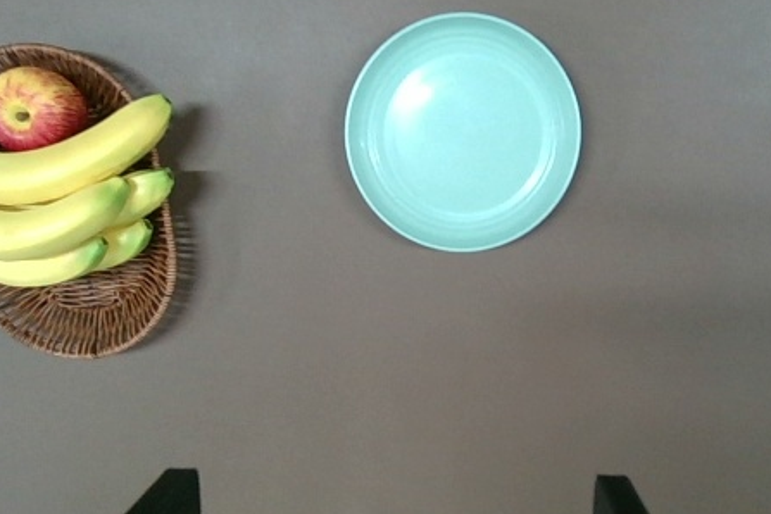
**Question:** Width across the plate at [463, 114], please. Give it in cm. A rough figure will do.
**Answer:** 20

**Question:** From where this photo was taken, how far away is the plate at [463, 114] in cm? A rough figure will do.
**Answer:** 58

